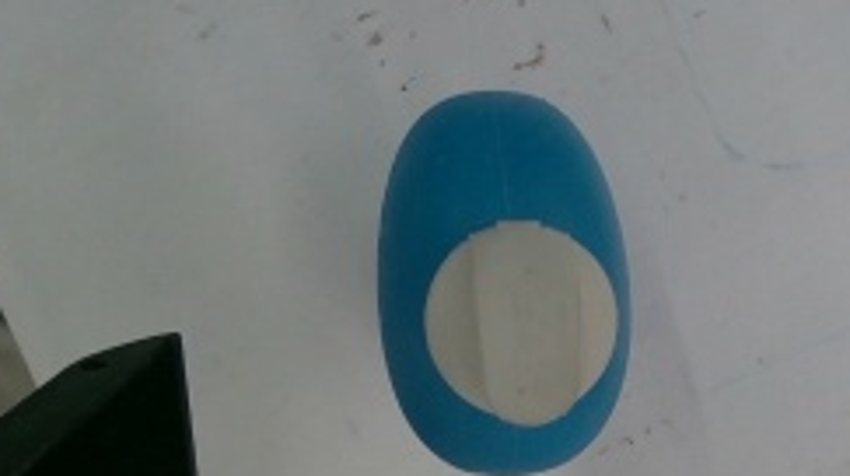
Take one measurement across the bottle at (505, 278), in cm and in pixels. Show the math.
Physical size ≈ 8.4 cm
Edges: (505, 92), (505, 474)
Size in pixels = 474 − 92 = 382 px
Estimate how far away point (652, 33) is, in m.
0.314
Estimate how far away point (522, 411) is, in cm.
12.3
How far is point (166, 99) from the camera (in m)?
0.308
